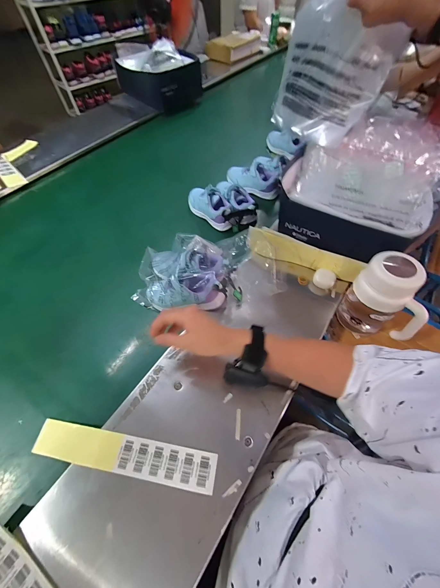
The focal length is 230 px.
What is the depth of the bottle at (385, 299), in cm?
48.7
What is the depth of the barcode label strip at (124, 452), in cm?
38.6
